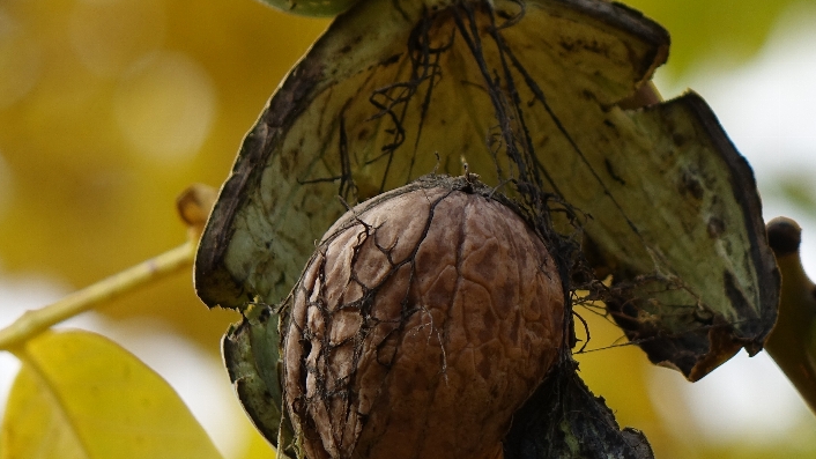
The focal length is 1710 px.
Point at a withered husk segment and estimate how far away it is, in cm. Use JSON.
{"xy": [520, 142], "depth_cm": 21.1}
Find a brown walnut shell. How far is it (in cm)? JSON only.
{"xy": [418, 341], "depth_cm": 18.1}
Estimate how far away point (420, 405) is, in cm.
18.0
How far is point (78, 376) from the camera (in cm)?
23.3
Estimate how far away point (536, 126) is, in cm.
21.3
